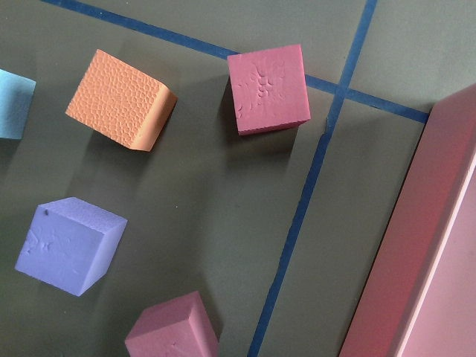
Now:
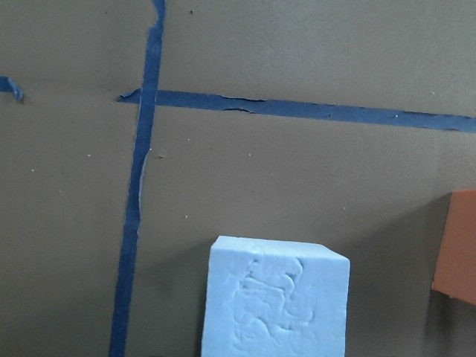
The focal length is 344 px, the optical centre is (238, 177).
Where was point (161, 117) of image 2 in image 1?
out of view
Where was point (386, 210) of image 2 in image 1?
[79, 70]
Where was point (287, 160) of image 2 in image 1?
[27, 26]
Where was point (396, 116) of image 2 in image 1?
[100, 13]
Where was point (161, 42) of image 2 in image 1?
out of view
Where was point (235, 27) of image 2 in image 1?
out of view
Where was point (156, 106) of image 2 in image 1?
out of view
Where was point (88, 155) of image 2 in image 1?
out of view
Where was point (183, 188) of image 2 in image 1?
out of view
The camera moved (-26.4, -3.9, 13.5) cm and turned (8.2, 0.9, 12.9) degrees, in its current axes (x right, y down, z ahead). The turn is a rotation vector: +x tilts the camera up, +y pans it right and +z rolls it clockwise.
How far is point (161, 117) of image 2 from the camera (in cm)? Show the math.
Match in image 1: out of view, so can't triangulate
Depth by eye: about 21.3 cm
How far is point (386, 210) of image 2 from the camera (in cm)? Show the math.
Match in image 1: (79, 70)
Lens distortion: small
Without the rotation = (79, 70) rotated by (-8.2, -0.9, -12.9) degrees = (63, 159)
Disparity in x = 63 - 386 = -323 px
Pixels from centre = 63 - 238 = -175 px
Depth = (focal length * move right - pixels from centre * move ahead) / disparity = (344 * (-26.4) - (-175) * 13.5) / (-323) = (-9081.6 - (-2362.5)) / (-323) = -6719.1 / (-323) = 20.8 cm
